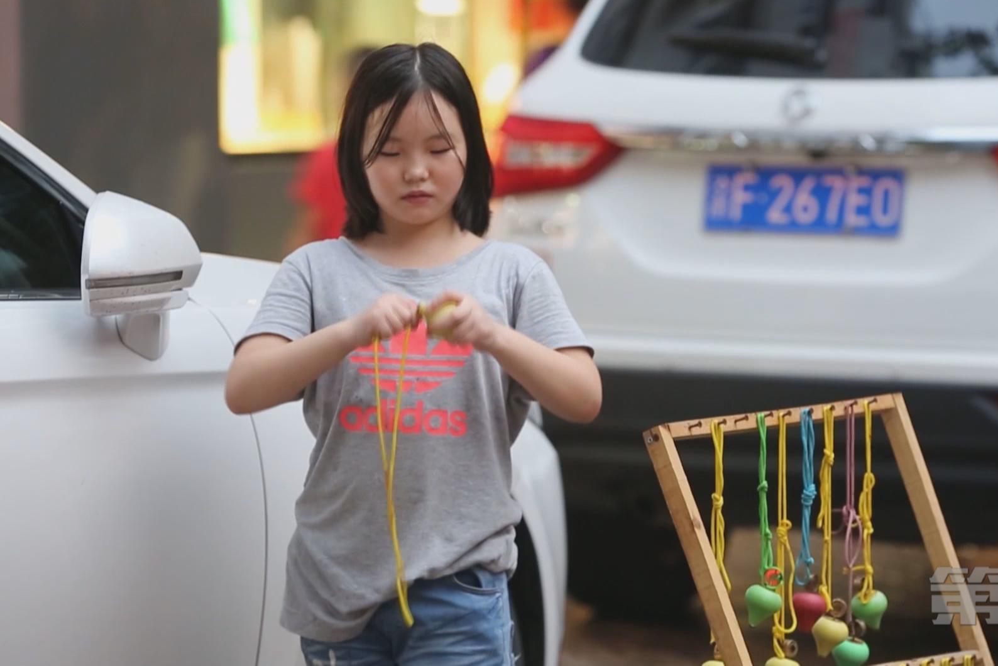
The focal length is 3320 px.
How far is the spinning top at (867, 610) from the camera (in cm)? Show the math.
Edges: (874, 589), (874, 630)
Real size ≈ 6.1 cm
Apparent size = 630 − 589 = 41 px
Depth = focal length × real size / apparent size = 3320 × 6.1 / 41 = 494.0 cm
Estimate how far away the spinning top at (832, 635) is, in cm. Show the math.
Edges: (817, 653), (847, 625)
Real size ≈ 6.0 cm
Apparent size = √((847 − 817)² + (653 − 625)²) = 41 px
Depth = focal length × real size / apparent size = 3320 × 6.0 / 41 = 485.9 cm
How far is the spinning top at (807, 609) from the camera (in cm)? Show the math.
Edges: (808, 591), (808, 632)
Real size ≈ 6.2 cm
Apparent size = 632 − 591 = 41 px
Depth = focal length × real size / apparent size = 3320 × 6.2 / 41 = 502.0 cm
